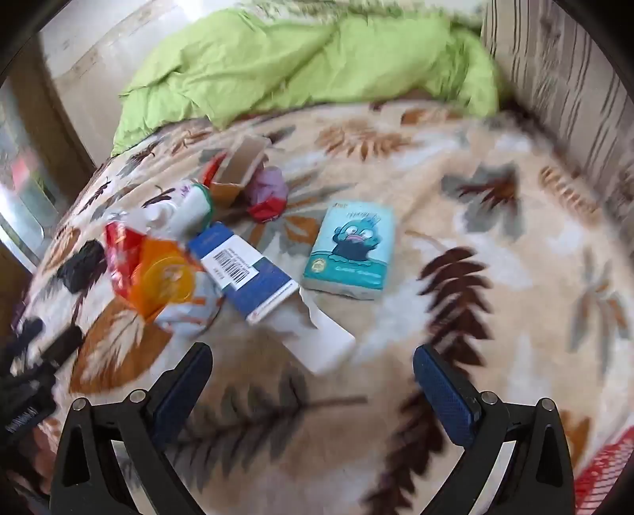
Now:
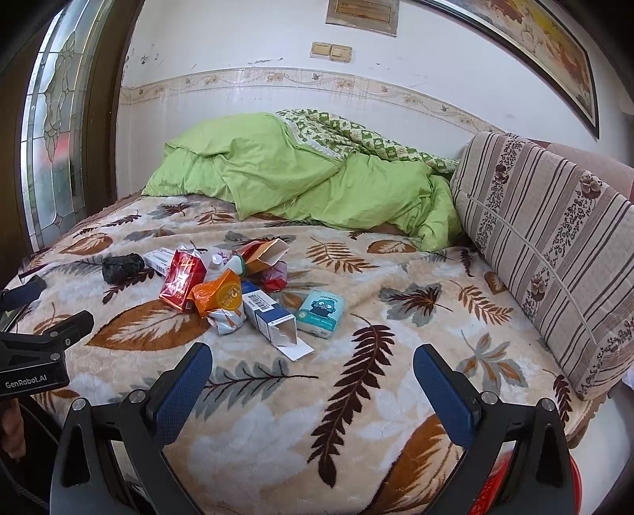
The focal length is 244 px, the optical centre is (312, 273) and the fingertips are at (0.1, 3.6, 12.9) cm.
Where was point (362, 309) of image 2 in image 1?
[424, 218]
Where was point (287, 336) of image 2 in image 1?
[297, 316]
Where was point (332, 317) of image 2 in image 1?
[376, 257]
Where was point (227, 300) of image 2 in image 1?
[170, 289]
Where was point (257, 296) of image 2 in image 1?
[230, 251]
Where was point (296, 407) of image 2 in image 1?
[331, 465]
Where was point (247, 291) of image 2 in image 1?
[212, 247]
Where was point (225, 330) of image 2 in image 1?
[189, 333]
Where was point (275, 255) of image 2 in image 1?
[249, 163]
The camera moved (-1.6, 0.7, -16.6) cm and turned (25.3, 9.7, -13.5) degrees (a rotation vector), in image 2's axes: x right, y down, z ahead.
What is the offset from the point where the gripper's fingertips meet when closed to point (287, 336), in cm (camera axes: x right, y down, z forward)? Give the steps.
In image 1: (297, 316)
Lens distortion: small
With the camera's turn undone = (297, 316) rotated by (-25.3, -9.7, 13.5) degrees = (220, 437)
Disparity in y = 437 - 336 = 101 px
Pixels from centre = 437 - 273 = 164 px
Depth = (focal length * move down - pixels from centre * move ahead) / disparity = (244 * 0.7 - 164 * (-16.6)) / 101 = (170.8 - (-2722.4)) / 101 = 2893.2 / 101 = 28.6 cm
Right of the camera ~ -3.0 cm
Down from the camera ~ 7.6 cm
Offset = (right, down, depth) - fingertips = (-3.0, 7.6, 28.6) - (0.1, 3.6, 12.9) = (-3.1, 4.0, 15.7) cm
Would closing now pinch that exact spot? no
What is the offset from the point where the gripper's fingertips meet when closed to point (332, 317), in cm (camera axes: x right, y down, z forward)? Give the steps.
In image 1: (376, 257)
Lens distortion: small
With the camera's turn undone = (376, 257) rotated by (-25.3, -9.7, 13.5) degrees = (325, 379)
Disparity in y = 379 - 317 = 62 px
Pixels from centre = 379 - 273 = 106 px
Depth = (focal length * move down - pixels from centre * move ahead) / disparity = (244 * 0.7 - 106 * (-16.6)) / 62 = (170.8 - (-1759.6)) / 62 = 1930.4 / 62 = 31.1 cm
Right of the camera = (x - centre x) * depth / focal length = (332 - 312) * 31.1 / 244 = 2.5 cm
Down from the camera = (y - centre y) * depth / focal length = (317 - 273) * 31.1 / 244 = 5.6 cm
Offset = (right, down, depth) - fingertips = (2.5, 5.6, 31.1) - (0.1, 3.6, 12.9) = (2.4, 2.0, 18.2) cm
Would closing now pinch that exact spot? no
